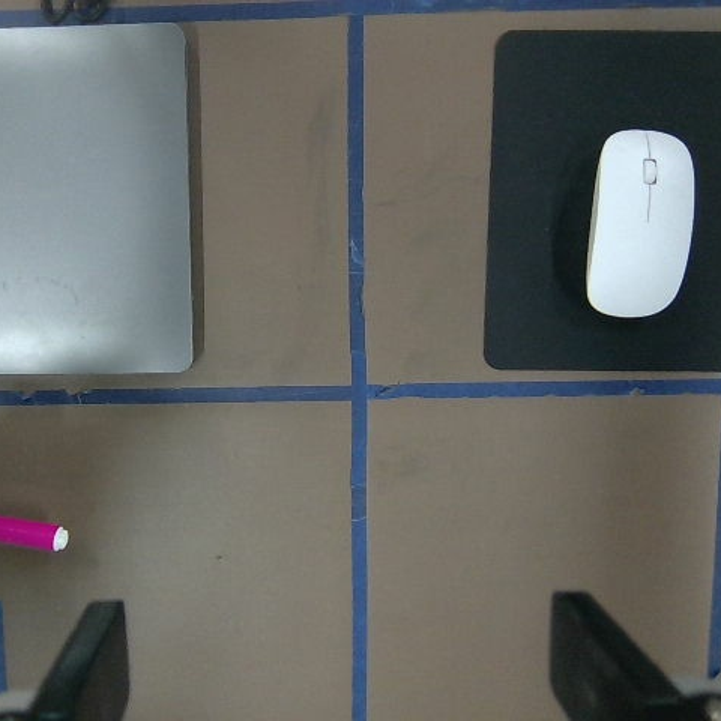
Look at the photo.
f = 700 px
move to the mouse located at 642,224 in tool frame	right 8 inches, up 4 inches, forward 10 inches
